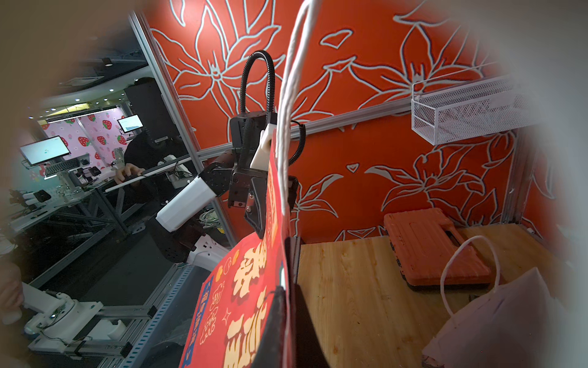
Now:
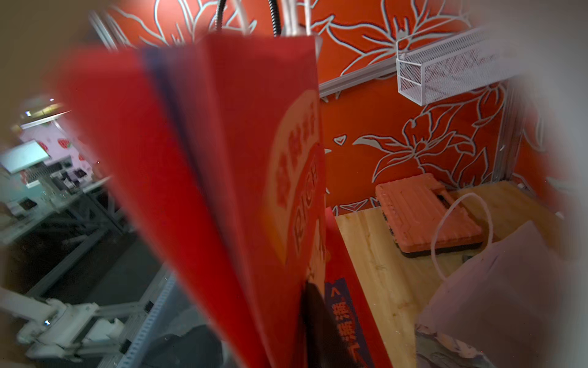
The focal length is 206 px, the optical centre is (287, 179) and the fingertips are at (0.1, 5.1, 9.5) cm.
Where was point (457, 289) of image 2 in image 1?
[463, 327]
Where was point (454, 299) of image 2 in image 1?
[459, 335]
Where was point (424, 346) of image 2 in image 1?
out of view
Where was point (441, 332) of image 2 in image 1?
[448, 365]
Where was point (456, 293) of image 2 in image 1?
[462, 330]
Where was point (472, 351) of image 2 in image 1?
out of view
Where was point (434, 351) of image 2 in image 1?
out of view
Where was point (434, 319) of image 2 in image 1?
[441, 352]
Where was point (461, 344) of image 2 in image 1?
out of view
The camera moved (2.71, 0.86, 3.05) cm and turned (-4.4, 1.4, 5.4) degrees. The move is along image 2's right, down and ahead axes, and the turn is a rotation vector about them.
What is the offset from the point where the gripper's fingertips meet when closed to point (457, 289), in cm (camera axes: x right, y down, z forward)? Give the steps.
Same point in image 1: (463, 327)
Lens distortion: small
Without the rotation = (463, 327) rotated by (4.4, -1.4, -5.4) degrees = (458, 286)
Parallax in y = 286 - 289 = -3 px, too small to triangulate
Depth by eye ≈ 24.5 cm
Right of the camera ≈ 20.2 cm
Down from the camera ≈ 12.3 cm
Offset = (right, down, depth) - fingertips = (20.2, 12.3, 24.5) - (0.1, 5.1, 9.5) = (20.1, 7.2, 15.0) cm
Between the fingers? no
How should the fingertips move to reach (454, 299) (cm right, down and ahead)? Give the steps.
Same point in image 1: (459, 335)
Lens distortion: small
Without the rotation = (459, 335) rotated by (4.4, -1.4, -5.4) degrees = (455, 294)
Parallax in y = 294 - 299 = -5 px, too small to triangulate
Depth by eye ≈ 23.9 cm
Right of the camera ≈ 19.4 cm
Down from the camera ≈ 13.0 cm
Offset = (right, down, depth) - fingertips = (19.4, 13.0, 23.9) - (0.1, 5.1, 9.5) = (19.3, 7.9, 14.4) cm
Between the fingers? no
